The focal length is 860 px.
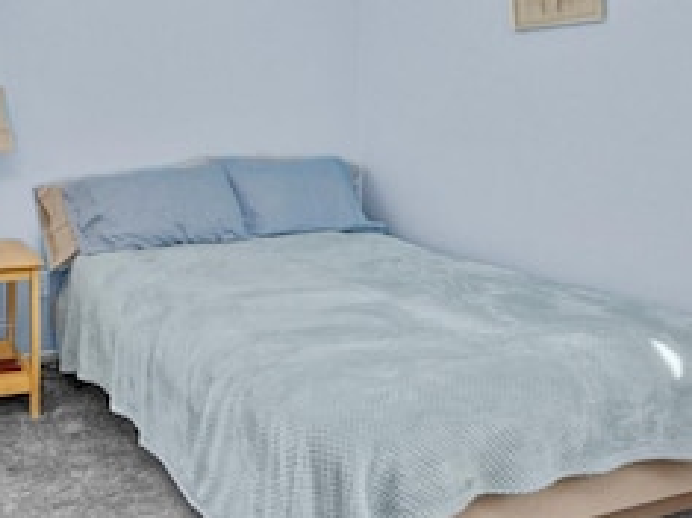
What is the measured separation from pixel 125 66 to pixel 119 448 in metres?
1.76

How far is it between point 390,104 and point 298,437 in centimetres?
266

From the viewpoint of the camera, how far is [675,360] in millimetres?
2644

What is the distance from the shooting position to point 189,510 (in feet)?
8.78

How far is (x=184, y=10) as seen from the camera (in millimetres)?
3965

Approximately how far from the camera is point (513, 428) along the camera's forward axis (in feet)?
7.45

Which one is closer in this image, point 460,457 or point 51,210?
point 460,457

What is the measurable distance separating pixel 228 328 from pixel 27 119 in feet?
5.53

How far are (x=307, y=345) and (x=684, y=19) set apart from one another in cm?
173

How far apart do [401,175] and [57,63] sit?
5.74ft

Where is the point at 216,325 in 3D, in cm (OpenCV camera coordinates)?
(-39, 19, 259)

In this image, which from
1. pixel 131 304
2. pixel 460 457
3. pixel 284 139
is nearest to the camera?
pixel 460 457

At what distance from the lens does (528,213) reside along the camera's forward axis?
12.2 feet

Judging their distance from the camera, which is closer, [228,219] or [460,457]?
[460,457]

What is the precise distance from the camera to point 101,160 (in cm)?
383

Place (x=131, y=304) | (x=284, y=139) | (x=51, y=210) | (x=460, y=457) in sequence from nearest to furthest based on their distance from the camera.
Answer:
(x=460, y=457), (x=131, y=304), (x=51, y=210), (x=284, y=139)

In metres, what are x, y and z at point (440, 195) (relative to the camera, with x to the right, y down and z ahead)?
(0.40, -0.30, 4.14)

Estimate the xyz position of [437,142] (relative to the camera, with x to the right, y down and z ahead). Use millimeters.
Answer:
(395, -548, 4130)

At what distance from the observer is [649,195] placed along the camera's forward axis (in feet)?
10.7

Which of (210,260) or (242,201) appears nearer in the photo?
(210,260)

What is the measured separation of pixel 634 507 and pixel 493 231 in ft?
4.58

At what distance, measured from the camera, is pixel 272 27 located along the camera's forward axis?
4.25m

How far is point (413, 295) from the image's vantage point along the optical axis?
3.06m
